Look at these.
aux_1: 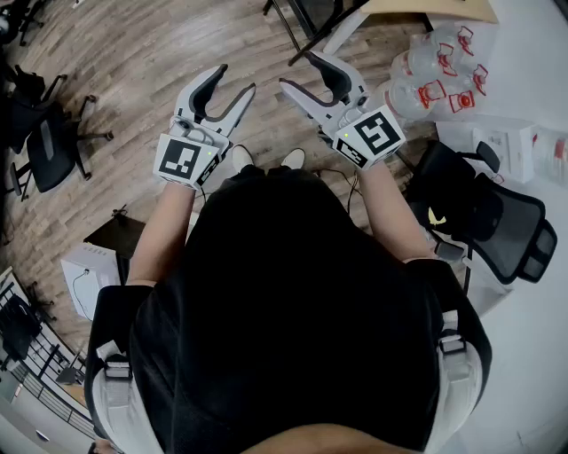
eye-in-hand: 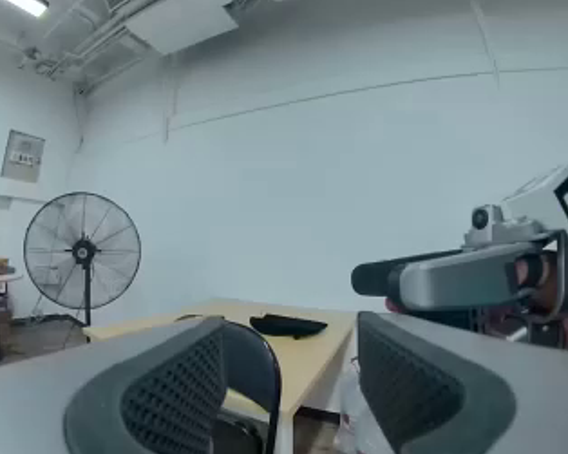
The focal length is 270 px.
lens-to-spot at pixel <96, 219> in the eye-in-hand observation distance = 5.6 ft
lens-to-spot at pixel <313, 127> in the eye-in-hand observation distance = 6.0 ft
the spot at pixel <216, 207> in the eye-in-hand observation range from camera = 7.0 ft
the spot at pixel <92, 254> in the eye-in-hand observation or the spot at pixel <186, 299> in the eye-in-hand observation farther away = The spot at pixel <186, 299> in the eye-in-hand observation
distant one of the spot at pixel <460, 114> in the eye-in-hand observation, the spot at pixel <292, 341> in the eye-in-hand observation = The spot at pixel <460, 114> in the eye-in-hand observation
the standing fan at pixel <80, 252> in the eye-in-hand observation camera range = 5.3 ft
